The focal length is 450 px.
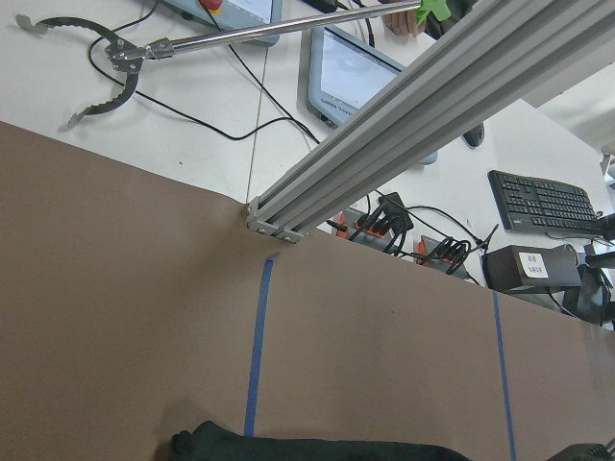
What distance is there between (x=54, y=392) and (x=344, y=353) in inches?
11.38

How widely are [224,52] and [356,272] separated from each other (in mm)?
419

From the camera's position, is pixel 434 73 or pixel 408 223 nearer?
pixel 434 73

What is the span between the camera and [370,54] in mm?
880

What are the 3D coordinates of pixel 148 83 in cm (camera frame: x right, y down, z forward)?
(-22.0, -20.7, 61.6)

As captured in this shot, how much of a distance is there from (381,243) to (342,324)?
0.216 meters

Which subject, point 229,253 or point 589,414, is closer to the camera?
point 229,253

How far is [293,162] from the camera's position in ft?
2.326

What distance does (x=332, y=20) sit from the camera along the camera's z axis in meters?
0.738

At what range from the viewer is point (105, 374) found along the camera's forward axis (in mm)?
370

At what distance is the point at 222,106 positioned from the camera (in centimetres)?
67.2

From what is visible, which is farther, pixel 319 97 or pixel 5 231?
pixel 319 97

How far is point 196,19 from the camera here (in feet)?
2.264

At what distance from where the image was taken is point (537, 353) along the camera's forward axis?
71.4 centimetres

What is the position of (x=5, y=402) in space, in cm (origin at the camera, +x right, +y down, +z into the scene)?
(-22.3, 12.5, 32.7)

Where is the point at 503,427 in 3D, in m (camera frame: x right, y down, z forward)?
(0.267, 0.267, 0.611)

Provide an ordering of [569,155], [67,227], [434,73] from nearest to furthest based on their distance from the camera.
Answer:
[434,73]
[67,227]
[569,155]

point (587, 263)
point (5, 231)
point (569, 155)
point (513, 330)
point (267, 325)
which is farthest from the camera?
point (569, 155)

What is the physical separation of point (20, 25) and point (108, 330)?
41.6 cm

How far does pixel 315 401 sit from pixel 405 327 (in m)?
0.167

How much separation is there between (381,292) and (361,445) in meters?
0.183

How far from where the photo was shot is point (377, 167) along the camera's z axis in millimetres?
376

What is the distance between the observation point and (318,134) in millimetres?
762
